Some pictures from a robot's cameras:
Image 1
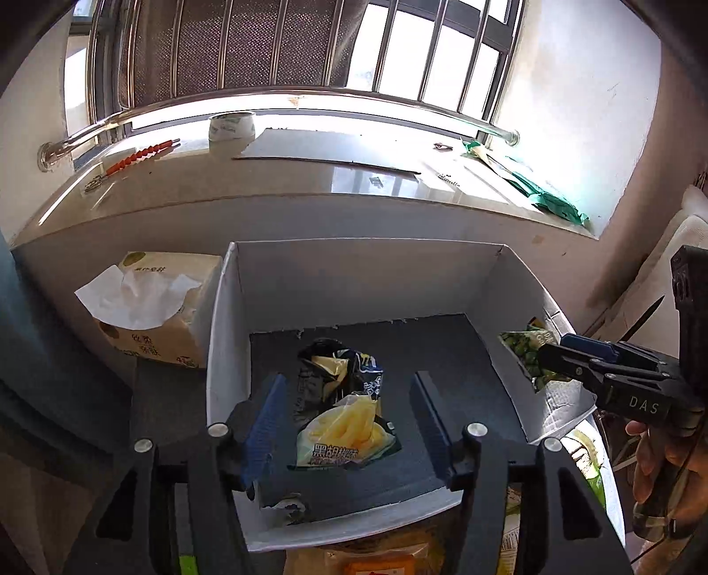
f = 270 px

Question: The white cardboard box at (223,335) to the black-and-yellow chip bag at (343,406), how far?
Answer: ~8.7 cm

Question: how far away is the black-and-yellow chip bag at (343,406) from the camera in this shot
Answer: ~15.2 cm

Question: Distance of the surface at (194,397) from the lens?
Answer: ~22.3 cm

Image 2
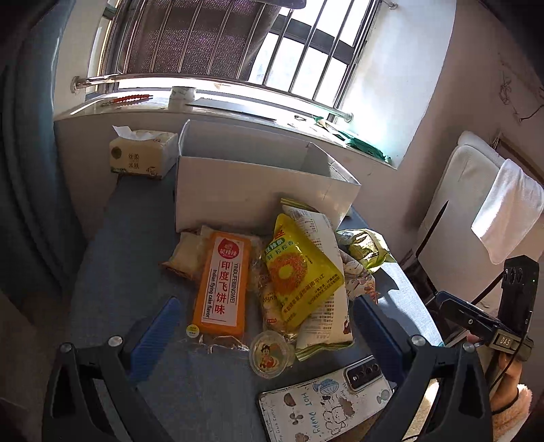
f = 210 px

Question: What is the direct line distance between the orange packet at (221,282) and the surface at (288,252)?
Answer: ~8.1 cm

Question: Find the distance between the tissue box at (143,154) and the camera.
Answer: ~33.0 cm

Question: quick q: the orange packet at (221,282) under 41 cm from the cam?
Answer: Yes

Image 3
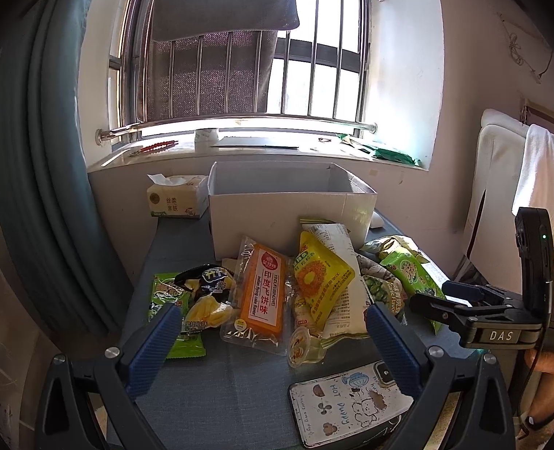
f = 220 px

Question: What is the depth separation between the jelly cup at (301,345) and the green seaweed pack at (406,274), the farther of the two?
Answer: ~8.4 cm

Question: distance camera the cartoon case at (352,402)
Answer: ~16.4 cm

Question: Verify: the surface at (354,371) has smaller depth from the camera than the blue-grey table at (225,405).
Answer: No

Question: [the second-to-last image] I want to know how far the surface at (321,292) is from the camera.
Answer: ~18.3 cm

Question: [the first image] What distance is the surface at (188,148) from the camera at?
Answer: ~37.3 cm

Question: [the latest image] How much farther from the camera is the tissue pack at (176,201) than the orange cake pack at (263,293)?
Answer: ~19.8 cm

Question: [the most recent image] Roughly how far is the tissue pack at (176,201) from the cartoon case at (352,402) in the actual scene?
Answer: ~48.5 cm

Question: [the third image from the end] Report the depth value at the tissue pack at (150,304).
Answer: ~18.7 cm

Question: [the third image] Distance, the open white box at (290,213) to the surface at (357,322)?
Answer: ~19.2 cm

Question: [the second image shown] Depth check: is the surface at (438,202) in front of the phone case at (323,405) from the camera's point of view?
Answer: No

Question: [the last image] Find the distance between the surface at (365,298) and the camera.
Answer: ~22.9 cm

